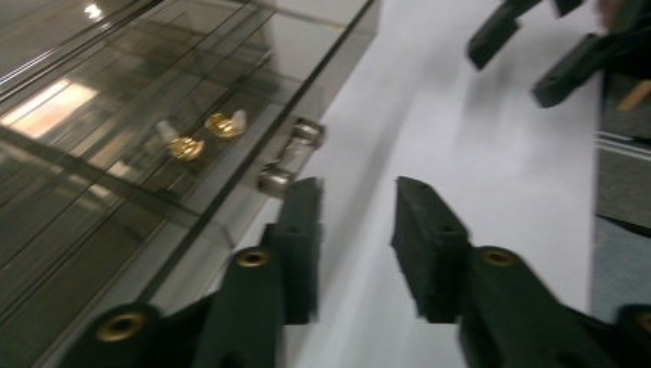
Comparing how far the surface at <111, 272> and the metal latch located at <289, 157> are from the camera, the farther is the surface at <111, 272>.
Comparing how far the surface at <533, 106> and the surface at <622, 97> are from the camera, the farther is the surface at <622, 97>.
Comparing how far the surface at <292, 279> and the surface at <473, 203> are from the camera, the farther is the surface at <473, 203>.
